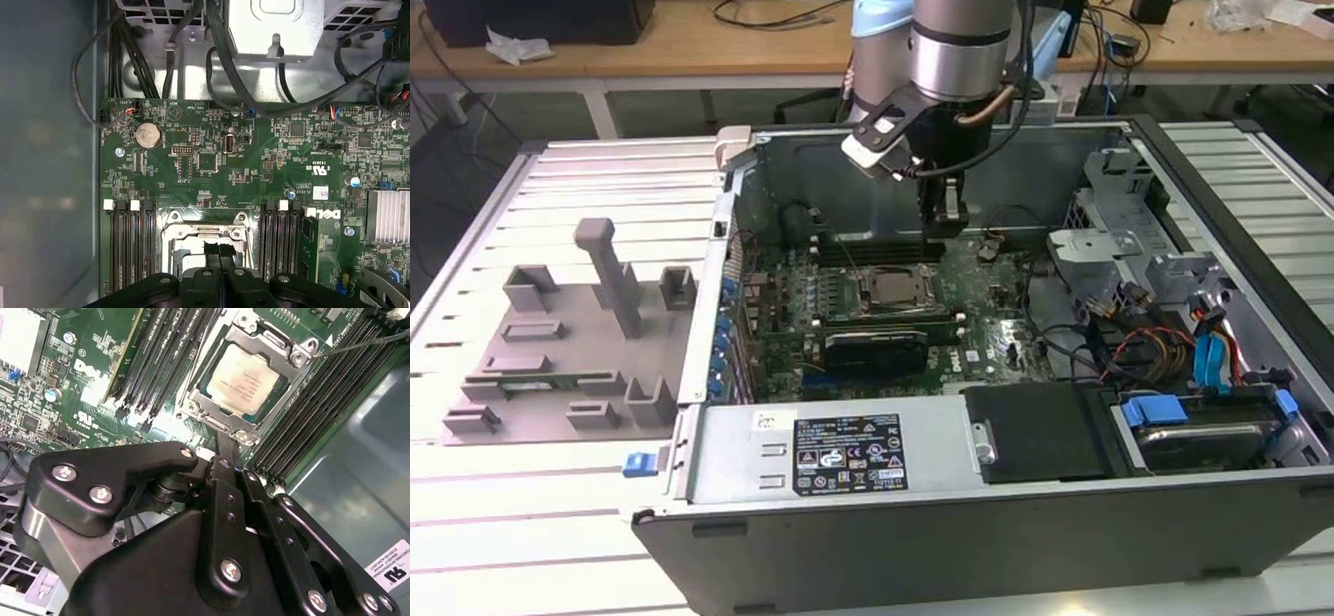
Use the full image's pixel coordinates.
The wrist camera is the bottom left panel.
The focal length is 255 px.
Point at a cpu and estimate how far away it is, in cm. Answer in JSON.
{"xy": [241, 377], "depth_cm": 18.3}
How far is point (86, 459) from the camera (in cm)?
8.0
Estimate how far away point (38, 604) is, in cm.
19.1
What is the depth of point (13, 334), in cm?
16.8
